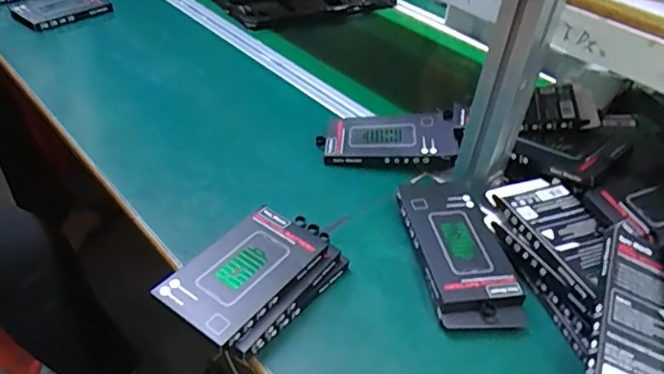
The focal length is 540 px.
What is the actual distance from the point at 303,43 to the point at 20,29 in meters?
0.46

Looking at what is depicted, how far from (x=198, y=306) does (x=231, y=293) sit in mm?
27

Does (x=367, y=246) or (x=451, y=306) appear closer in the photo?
(x=451, y=306)

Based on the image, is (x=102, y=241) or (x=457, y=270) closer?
(x=457, y=270)

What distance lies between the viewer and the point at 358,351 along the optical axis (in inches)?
17.19

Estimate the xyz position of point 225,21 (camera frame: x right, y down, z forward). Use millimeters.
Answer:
(-184, -284, 923)

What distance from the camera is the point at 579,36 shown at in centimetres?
47.9

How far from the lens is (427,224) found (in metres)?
0.52

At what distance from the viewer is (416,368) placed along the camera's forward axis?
1.428 ft

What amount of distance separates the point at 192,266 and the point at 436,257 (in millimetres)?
217

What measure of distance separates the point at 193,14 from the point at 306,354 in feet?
2.30

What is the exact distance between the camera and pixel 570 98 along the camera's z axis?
60.1 centimetres

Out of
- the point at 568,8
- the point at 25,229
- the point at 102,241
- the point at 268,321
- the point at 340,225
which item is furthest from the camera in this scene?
the point at 102,241

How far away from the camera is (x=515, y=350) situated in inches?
17.90

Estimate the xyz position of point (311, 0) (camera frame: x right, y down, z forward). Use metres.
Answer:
(-0.039, -0.349, 1.004)

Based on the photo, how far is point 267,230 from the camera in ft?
1.56

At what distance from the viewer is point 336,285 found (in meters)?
0.49

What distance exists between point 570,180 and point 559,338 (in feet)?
0.52

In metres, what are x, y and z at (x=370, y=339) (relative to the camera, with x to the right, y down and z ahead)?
(0.032, 0.126, 0.444)

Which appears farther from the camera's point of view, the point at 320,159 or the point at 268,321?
the point at 320,159

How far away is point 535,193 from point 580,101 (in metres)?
0.15

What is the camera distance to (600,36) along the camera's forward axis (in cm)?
46.6

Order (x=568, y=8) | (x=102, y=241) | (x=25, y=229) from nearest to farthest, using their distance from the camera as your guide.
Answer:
(x=568, y=8) < (x=25, y=229) < (x=102, y=241)
